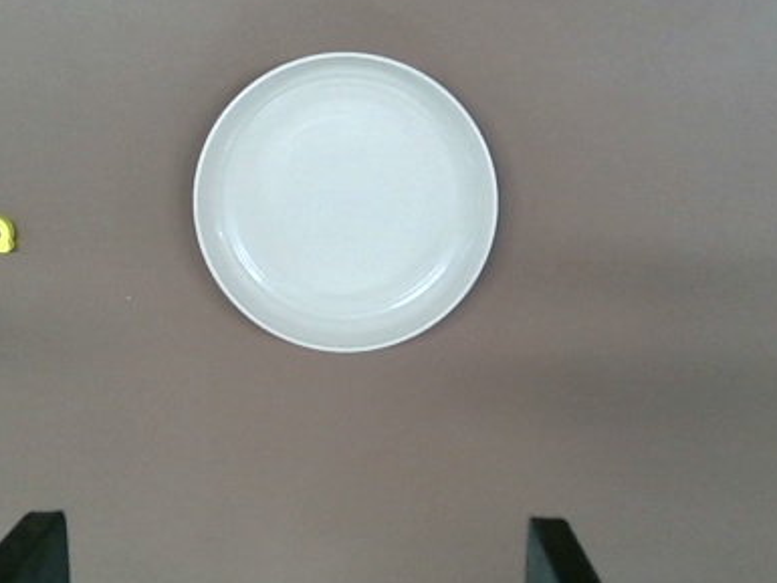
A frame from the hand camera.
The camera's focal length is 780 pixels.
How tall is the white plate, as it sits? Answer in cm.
2 cm
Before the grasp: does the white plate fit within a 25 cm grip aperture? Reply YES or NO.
YES
